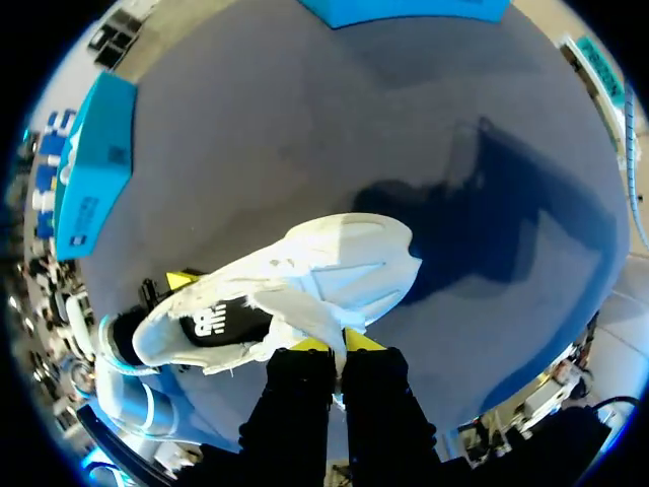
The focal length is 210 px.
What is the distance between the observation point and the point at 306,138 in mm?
201

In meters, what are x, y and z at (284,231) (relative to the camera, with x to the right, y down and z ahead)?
(-0.056, -0.018, 0.214)

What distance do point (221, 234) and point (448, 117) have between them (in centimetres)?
29.5

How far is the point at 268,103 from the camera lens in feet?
0.654

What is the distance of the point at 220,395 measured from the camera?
10.20 inches

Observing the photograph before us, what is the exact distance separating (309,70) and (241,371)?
0.408 metres

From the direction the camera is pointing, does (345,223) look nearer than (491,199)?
Yes

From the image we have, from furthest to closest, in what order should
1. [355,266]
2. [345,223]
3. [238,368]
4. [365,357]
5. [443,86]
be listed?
[238,368], [443,86], [345,223], [355,266], [365,357]

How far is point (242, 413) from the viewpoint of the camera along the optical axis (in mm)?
259

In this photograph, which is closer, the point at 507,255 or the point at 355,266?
the point at 355,266

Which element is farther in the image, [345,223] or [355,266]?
[345,223]

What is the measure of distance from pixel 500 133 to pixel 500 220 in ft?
0.367

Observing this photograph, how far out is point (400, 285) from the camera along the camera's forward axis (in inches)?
5.36

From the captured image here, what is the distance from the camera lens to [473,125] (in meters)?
0.180

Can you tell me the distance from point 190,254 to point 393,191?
0.258 meters

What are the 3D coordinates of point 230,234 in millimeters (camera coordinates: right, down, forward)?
(-123, -17, 221)

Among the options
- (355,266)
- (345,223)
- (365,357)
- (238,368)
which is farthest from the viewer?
(238,368)

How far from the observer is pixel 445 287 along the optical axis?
20.5cm

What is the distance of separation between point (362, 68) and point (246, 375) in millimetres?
429

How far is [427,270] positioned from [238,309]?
195 mm

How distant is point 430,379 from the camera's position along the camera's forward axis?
21.8 cm

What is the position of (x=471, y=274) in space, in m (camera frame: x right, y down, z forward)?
(0.145, 0.027, 0.200)

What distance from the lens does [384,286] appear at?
0.135m
